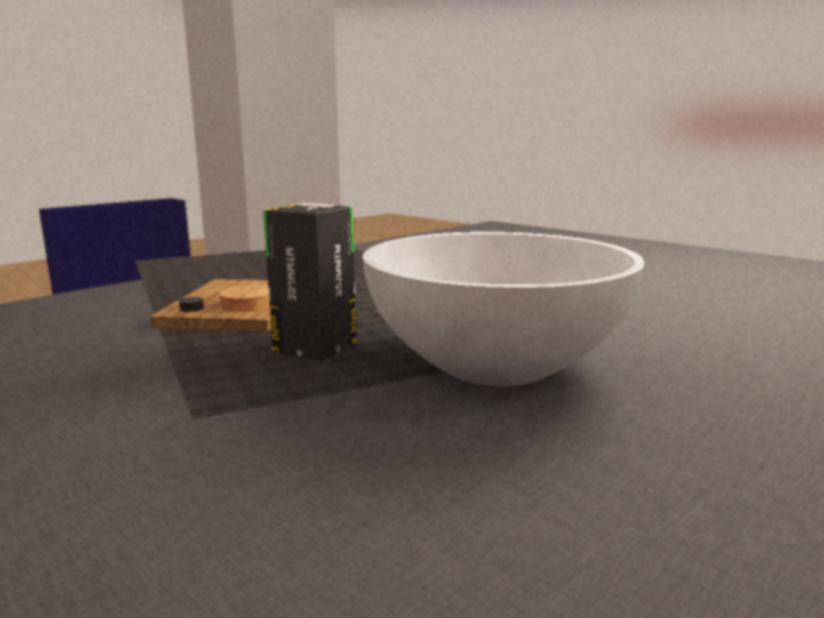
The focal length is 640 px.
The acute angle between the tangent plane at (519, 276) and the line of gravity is 26 degrees.
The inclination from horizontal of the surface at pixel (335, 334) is 90 degrees.
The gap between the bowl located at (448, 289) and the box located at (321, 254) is 21 millimetres.
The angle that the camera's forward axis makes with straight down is 74 degrees.
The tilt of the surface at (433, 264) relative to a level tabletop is 72 degrees.
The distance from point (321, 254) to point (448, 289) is 120 millimetres.
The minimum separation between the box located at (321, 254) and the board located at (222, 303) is 34 millimetres.
